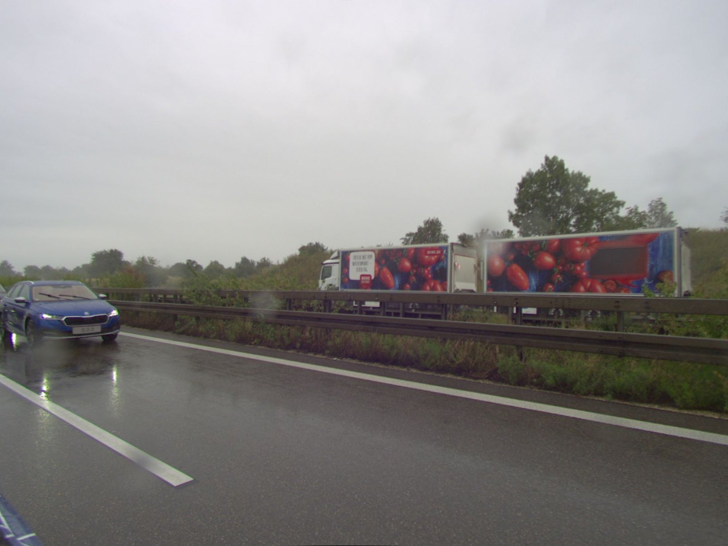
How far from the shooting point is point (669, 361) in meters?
5.64

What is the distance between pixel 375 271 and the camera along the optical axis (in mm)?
24950

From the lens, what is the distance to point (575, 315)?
347 inches

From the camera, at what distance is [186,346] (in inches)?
396

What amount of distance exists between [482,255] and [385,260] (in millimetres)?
5575

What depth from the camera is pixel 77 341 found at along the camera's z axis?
1007 cm

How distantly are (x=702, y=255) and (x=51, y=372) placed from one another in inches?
772

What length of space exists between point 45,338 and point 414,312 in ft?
27.2

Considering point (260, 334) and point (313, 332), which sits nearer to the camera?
point (313, 332)

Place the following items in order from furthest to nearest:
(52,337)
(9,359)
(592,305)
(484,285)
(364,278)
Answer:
(364,278) → (484,285) → (52,337) → (9,359) → (592,305)

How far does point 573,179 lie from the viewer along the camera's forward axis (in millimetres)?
49589

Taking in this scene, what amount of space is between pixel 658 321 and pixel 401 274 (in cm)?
1621

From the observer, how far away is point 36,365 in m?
8.04

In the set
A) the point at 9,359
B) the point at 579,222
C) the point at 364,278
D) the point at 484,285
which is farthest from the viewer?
the point at 579,222

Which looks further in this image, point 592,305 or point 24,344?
point 24,344

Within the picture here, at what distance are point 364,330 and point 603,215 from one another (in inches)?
2156

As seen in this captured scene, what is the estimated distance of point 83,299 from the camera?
10090mm

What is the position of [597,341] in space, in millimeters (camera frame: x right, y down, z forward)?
(3067, 875, 6079)

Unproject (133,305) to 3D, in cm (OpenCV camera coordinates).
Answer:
(-767, 107, 1482)

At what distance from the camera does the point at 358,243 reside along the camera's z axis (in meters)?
25.1

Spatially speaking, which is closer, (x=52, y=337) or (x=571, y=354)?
(x=571, y=354)

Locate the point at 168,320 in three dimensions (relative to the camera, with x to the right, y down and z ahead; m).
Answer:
(-6.15, 1.44, 14.04)

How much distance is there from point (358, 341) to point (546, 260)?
13.3 metres
